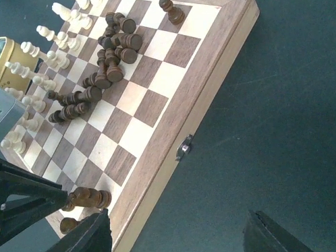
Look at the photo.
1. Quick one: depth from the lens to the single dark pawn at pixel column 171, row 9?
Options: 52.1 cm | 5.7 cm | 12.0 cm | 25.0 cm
25.0 cm
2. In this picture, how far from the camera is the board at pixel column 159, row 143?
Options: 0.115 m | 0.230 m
0.230 m
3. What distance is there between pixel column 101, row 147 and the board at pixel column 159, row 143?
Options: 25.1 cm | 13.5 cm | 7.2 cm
7.2 cm
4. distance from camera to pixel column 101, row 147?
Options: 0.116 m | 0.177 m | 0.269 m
0.269 m
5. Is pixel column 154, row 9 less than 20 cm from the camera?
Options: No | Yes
No
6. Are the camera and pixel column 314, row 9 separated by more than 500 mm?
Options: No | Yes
No
